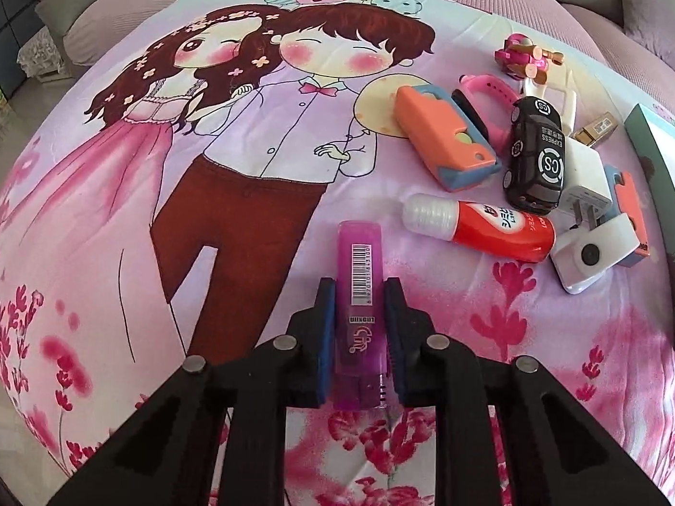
**Estimate depth: the red glue stick at (x=508, y=233).**
0.122 m

**Does the red glue stick at (x=508, y=233) stretch wider than 0.047 m? Yes or no?**
No

